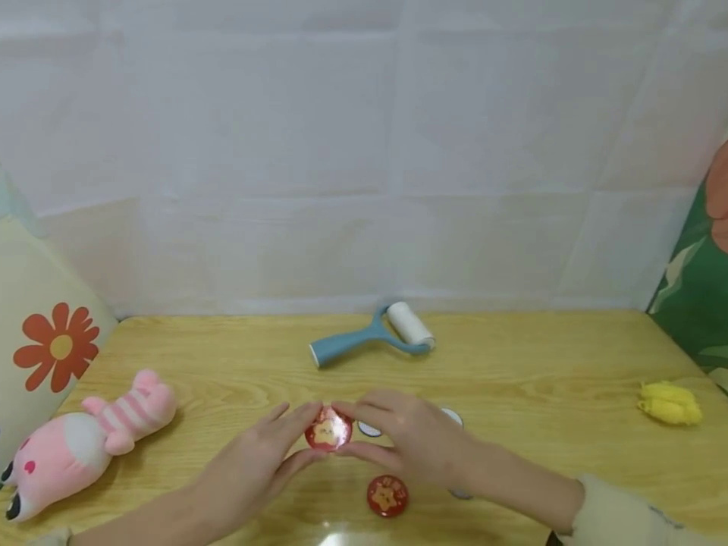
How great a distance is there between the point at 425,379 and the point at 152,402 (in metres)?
0.398

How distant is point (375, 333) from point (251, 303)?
0.245 meters

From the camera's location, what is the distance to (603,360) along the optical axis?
0.635 m

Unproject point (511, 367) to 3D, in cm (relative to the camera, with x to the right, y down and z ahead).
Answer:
(24.3, 17.2, 62.1)

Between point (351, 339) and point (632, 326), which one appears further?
point (632, 326)

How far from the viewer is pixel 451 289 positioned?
684 mm

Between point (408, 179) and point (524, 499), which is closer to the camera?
point (524, 499)

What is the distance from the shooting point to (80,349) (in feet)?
1.889

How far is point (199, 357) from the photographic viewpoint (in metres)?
0.612

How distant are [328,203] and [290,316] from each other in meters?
0.257

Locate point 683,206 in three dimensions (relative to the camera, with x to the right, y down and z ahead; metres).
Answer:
(0.514, -0.118, 0.621)

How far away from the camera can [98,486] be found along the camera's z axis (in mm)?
436

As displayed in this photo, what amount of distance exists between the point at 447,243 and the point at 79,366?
641 mm

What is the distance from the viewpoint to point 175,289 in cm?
64.9

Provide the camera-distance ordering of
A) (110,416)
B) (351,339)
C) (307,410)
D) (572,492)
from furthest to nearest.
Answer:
(351,339) > (110,416) > (307,410) > (572,492)

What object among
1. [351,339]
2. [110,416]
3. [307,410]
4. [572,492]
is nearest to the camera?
[572,492]

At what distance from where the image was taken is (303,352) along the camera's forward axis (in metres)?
0.626

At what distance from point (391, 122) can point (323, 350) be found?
1.280ft

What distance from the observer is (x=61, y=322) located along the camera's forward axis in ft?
1.774

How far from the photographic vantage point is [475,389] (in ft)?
1.913

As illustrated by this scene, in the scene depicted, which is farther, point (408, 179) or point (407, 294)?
point (407, 294)

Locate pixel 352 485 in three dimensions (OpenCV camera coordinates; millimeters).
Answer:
(-15, 289, 455)

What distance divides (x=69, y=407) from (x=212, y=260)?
32.1 centimetres
